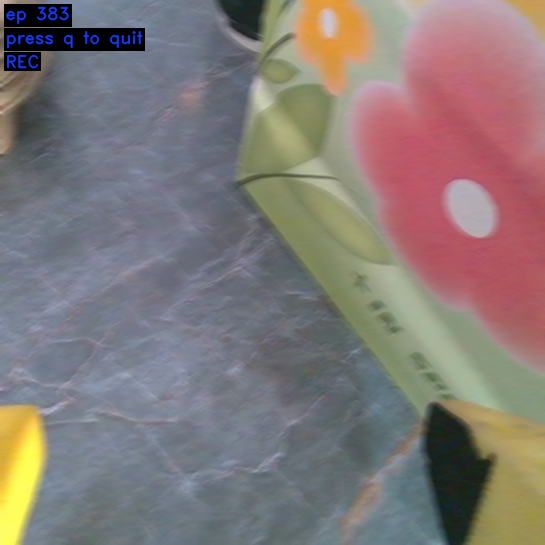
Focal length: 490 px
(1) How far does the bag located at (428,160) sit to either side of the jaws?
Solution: right 0.041 m
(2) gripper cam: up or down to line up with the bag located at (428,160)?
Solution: up
